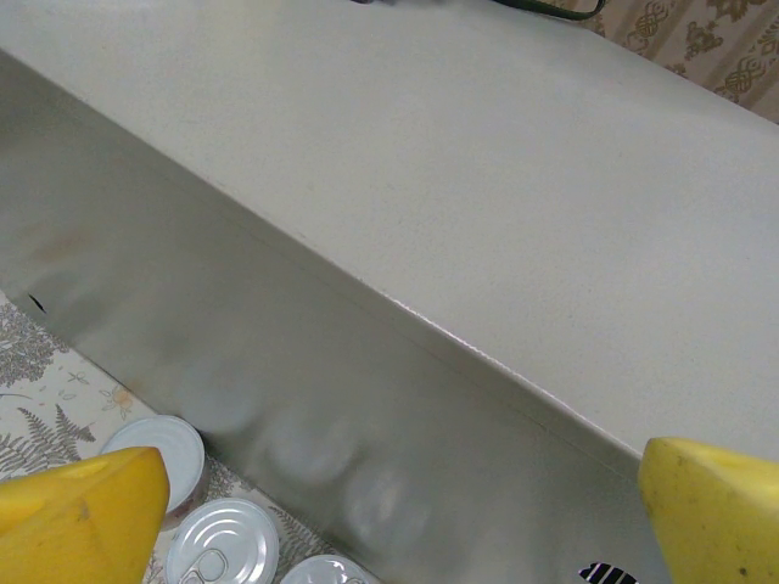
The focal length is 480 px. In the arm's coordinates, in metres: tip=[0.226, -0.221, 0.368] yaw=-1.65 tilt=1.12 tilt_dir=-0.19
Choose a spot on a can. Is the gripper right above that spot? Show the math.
Can: at (225, 542)
Going straight down, the gripper lands at: (399, 471)
Gap right in the image ≈ -0.061 m
Gap up in the image ≈ 0.034 m (measured in the arm's xy plane; from this camera angle, the point appears below the landing spot)
Image right, in the arm's axes = (cos(yaw), sin(yaw)) = (cos(-1.65), sin(-1.65)) = (-0.079, -0.997)
Image up, in the arm's axes = (-sin(yaw), cos(yaw)) = (0.997, -0.079)
Move = gap right × image right + gap up × image up = -0.061 × (-0.079, -0.997) + 0.034 × (0.997, -0.079) = (0.039, 0.058) m
Goal = tip + move = (0.226, -0.221) + (0.039, 0.058) = (0.265, -0.163) m
Distance to move = √(0.039² + 0.058²) = 0.070 m
Lined up (within 0.02 m)? 0.070 ≥ 0.02, so no
